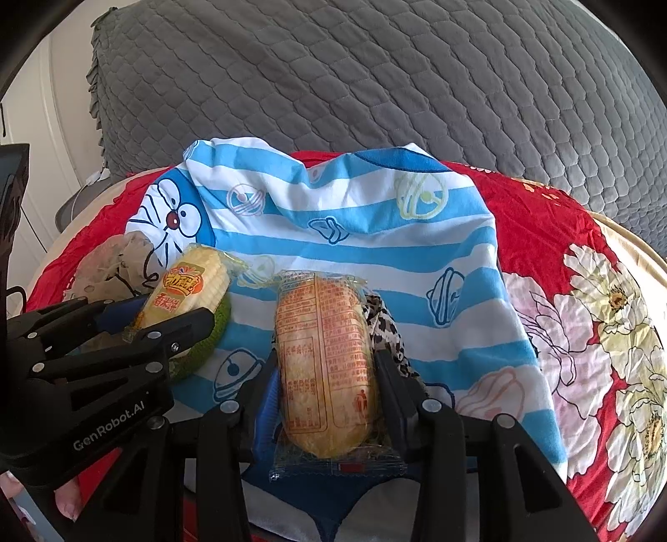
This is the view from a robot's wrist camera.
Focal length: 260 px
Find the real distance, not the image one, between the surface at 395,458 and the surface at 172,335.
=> Just about 115 millimeters.
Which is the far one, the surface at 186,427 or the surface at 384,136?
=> The farther one is the surface at 384,136.
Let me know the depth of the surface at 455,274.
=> About 150 millimeters from the camera.
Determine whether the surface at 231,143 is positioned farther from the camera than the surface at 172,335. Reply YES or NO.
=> YES
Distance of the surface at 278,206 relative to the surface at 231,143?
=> Looks like 77 millimeters.
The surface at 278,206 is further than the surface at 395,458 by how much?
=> My estimate is 115 millimeters.
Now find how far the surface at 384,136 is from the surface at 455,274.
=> Somewhere around 324 millimeters.
